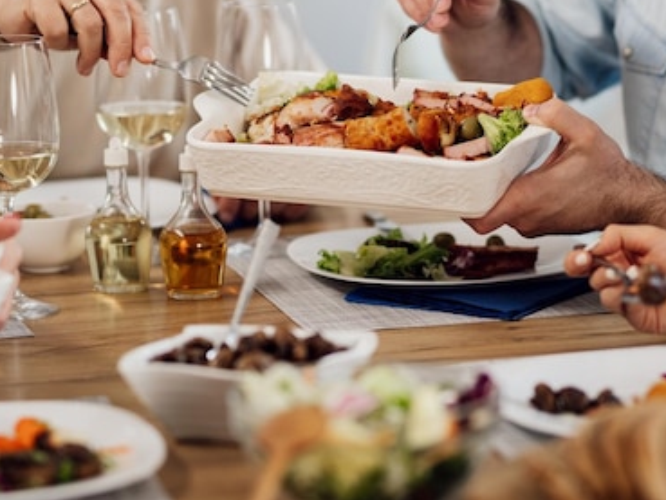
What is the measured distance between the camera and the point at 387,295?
2.03 meters

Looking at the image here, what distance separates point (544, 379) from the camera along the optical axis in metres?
1.58

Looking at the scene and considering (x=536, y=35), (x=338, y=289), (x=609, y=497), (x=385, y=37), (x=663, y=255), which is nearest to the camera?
(x=609, y=497)

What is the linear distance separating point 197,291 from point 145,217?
17 centimetres

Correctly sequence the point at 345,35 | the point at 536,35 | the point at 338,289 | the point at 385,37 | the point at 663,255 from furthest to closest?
the point at 345,35
the point at 385,37
the point at 536,35
the point at 338,289
the point at 663,255

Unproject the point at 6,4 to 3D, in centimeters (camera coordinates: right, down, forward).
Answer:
(-50, -37, 234)

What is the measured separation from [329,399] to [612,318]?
803 millimetres

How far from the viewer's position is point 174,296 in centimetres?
203

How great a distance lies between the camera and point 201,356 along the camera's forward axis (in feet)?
4.76

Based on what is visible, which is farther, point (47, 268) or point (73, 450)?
point (47, 268)

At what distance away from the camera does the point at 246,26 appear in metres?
2.18

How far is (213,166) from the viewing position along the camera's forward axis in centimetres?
188

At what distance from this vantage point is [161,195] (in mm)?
2540

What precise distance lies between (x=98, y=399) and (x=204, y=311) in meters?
0.39

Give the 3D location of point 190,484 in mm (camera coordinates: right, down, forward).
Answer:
(-123, 202, 1336)

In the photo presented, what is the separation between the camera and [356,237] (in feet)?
7.50

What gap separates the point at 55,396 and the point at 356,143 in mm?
492

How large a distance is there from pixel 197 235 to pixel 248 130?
0.50ft

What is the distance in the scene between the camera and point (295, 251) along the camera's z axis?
2205mm

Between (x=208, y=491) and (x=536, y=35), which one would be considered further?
(x=536, y=35)

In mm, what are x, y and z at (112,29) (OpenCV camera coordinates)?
(-306, -306, 2147)

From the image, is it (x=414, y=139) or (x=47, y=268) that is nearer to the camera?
(x=414, y=139)

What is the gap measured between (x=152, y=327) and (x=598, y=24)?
4.43 feet
